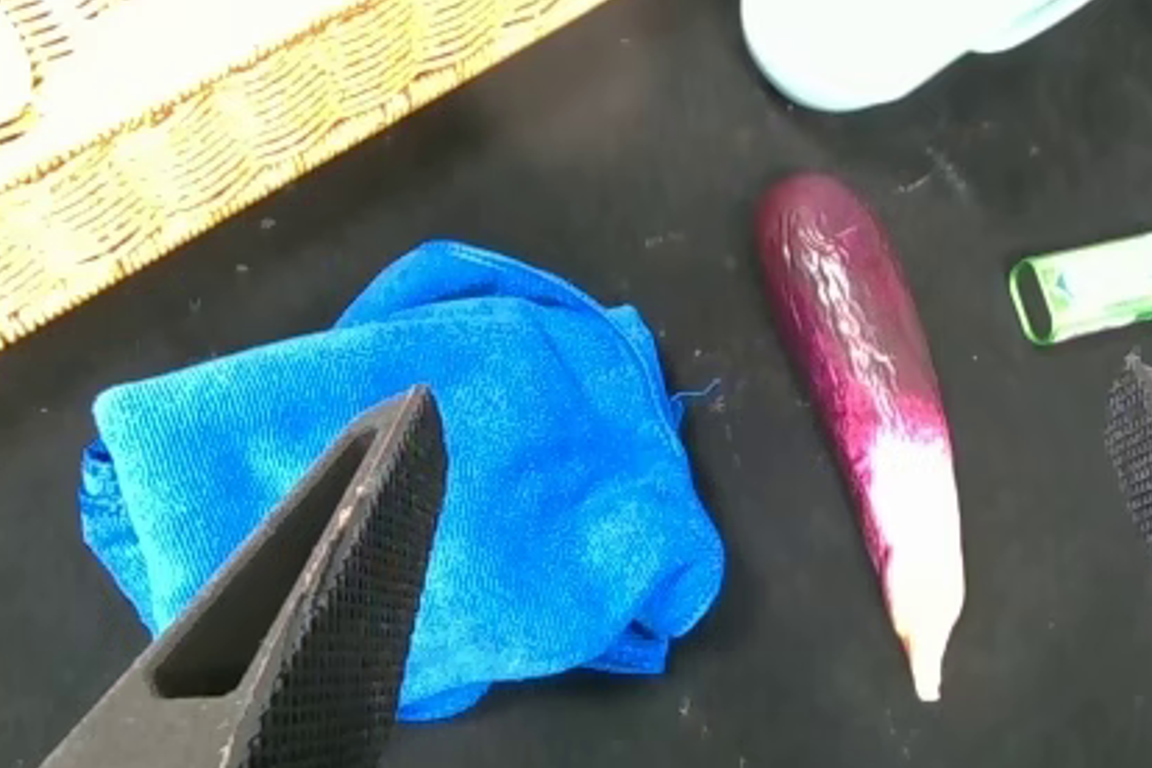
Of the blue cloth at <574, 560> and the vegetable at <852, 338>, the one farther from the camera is the vegetable.
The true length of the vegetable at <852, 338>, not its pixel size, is 15.3 cm.
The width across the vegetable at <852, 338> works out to 3.4 cm.
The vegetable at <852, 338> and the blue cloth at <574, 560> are 11.1 cm apart.
